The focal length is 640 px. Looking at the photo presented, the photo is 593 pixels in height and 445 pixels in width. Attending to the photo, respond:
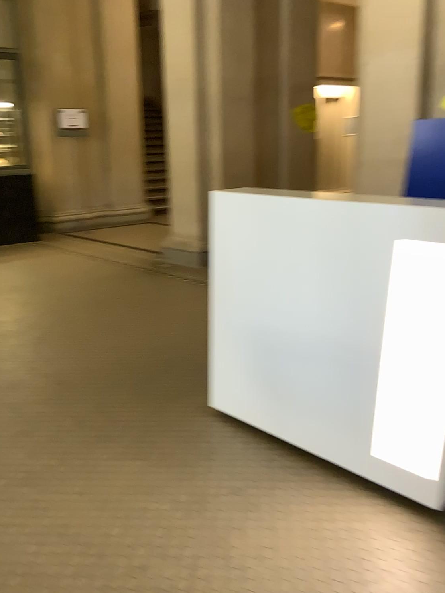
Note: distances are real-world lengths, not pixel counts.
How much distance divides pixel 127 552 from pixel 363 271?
1.32 meters

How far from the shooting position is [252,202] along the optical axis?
275cm

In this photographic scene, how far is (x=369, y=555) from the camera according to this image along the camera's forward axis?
2191 mm

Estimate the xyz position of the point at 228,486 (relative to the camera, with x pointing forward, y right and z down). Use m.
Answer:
(2.63, 0.02, 0.79)

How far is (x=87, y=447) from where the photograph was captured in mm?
2978

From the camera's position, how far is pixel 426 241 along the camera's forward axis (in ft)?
7.10

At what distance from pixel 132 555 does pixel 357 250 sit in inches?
53.6

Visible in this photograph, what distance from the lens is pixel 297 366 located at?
2.78 meters

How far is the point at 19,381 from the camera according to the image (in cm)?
379

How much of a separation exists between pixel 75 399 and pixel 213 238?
1.26 meters

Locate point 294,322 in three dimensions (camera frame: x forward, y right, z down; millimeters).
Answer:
(2726, 307, 110)

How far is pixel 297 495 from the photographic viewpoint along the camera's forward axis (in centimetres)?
256

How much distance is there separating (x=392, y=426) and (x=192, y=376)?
1.60 metres

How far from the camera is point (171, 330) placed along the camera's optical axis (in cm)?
470

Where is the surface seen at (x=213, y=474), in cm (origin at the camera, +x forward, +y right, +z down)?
(273, -4, 76)

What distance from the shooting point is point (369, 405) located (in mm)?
2522
